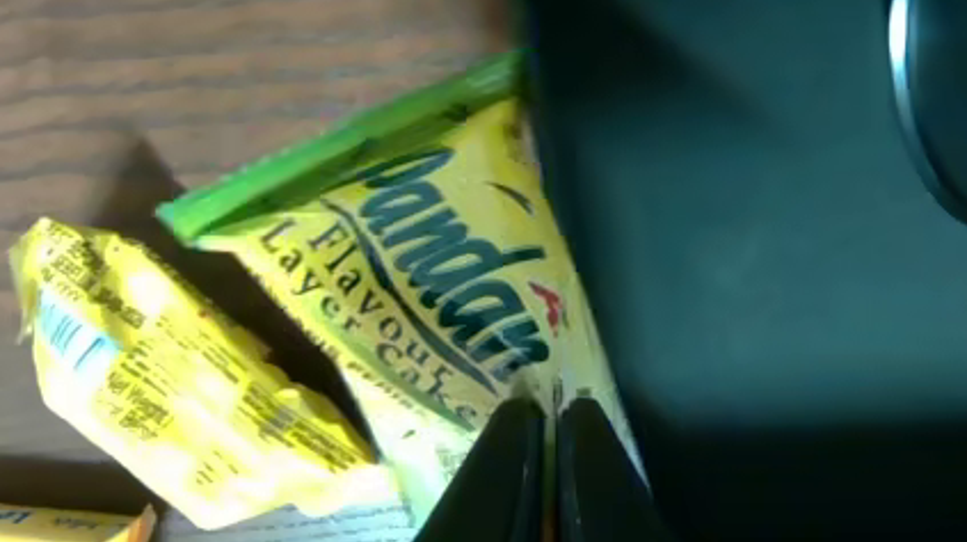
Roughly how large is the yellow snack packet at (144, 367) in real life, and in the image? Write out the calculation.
Real size ≈ 10.2 cm
Opposite edges: (11, 257), (321, 513)
Size in pixels = √((321 - 11)² + (513 - 257)²) = 402 px
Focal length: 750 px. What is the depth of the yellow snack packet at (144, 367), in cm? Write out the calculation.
Depth = focal length × real size / size in pixels = 750 × 10.2 / 402 = 19.0 cm
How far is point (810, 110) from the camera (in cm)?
19.6
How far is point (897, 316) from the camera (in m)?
0.202
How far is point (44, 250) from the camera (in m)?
0.183
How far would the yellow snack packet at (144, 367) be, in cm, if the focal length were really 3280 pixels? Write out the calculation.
Depth = focal length × real size / size in pixels = 3280 × 10.2 / 402 = 83.2 cm
